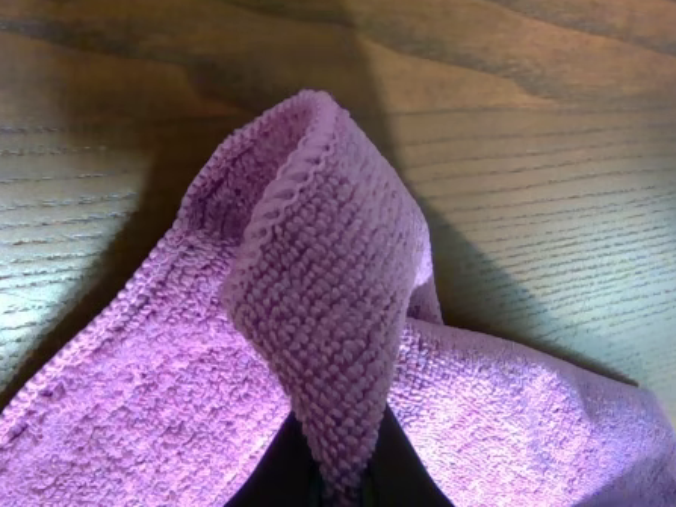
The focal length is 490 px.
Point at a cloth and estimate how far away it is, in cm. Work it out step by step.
Pixel: (269, 317)
Endpoints: (319, 93), (319, 462)
Span in pixels = 462 − 93 = 369 px
Actual span ≈ 6.3 cm
Distance from the camera = focal length × actual span ÷ span in pixels = 490 × 6.3 ÷ 369 = 8.4 cm
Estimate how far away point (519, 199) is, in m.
0.16
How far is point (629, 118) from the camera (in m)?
0.17
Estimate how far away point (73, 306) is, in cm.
11.7
